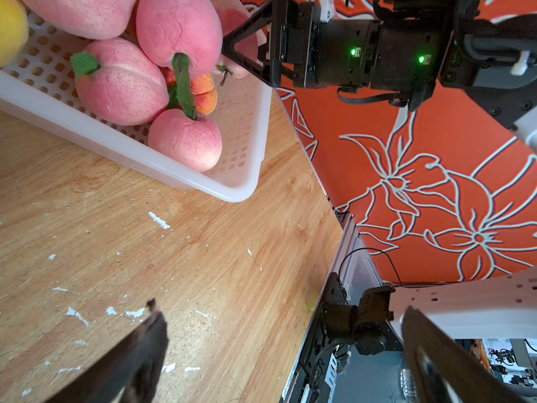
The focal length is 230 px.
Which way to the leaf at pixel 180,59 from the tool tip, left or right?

Should be left.

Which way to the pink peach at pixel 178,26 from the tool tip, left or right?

Should be left.

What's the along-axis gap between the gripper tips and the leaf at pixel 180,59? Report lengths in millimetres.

Looks like 184 millimetres.

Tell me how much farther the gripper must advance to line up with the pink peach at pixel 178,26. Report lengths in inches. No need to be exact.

Estimated 7 inches.

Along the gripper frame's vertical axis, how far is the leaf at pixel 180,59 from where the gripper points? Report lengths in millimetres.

Go 99 millimetres up.

